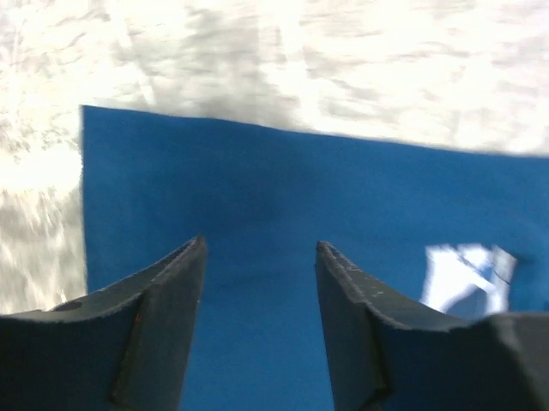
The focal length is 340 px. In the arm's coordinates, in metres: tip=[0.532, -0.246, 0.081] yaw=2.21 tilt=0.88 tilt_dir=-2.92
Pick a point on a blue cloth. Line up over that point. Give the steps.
Blue cloth: at (266, 193)
Where the gripper would land: (221, 228)
Offset right in the image ≈ 0.028 m
Offset up in the image ≈ 0.021 m
Image right, in the arm's axes = (cos(yaw), sin(yaw)) = (cos(2.21), sin(2.21)) = (-0.597, 0.803)
Image up, in the arm's axes = (-sin(yaw), cos(yaw)) = (-0.803, -0.597)
Move = offset right × image right + offset up × image up = 0.028 × (-0.597, 0.803) + 0.021 × (-0.803, -0.597) = (-0.034, 0.010) m
Target = tip + move = (0.532, -0.246) + (-0.034, 0.010) = (0.498, -0.236) m
Length of the move = √((-0.034)² + 0.010²) = 0.035 m
Lined up before moving (within 0.02 m)? 0.035 ≥ 0.02, so no
